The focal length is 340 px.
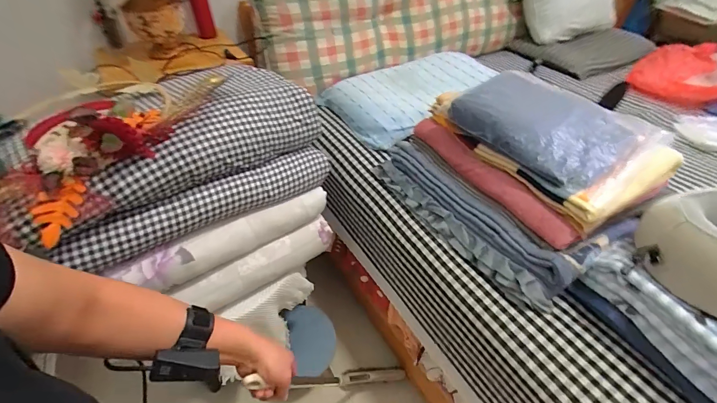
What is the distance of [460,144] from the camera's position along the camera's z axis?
34.56 inches

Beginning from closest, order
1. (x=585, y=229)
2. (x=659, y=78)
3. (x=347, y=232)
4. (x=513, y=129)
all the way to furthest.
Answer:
(x=585, y=229) < (x=513, y=129) < (x=347, y=232) < (x=659, y=78)

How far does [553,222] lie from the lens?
0.690m

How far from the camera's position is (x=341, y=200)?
1.099 m

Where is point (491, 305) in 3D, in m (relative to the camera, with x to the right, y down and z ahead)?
(0.288, 0.224, 0.733)

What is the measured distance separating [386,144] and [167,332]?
82.3 centimetres

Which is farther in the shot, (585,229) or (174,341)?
(585,229)

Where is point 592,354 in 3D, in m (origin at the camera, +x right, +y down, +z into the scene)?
(0.447, 0.292, 0.647)

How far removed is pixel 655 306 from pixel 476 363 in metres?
0.366

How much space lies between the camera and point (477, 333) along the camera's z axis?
28.93 inches

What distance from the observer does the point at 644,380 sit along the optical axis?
60.9 centimetres

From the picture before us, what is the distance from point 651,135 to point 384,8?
3.451ft

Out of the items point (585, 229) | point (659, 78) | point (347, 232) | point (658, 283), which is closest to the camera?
point (658, 283)

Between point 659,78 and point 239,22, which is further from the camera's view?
point 659,78

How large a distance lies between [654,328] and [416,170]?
584 millimetres

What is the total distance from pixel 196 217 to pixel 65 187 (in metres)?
0.222

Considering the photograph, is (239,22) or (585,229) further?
(239,22)

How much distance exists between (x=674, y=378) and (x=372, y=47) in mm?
1290

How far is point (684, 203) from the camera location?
632 millimetres

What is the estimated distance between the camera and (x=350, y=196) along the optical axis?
1.041 metres

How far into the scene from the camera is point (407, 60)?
1.446m

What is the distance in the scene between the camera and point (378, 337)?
1300 millimetres

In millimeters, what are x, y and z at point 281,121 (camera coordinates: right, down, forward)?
(-186, -193, 817)
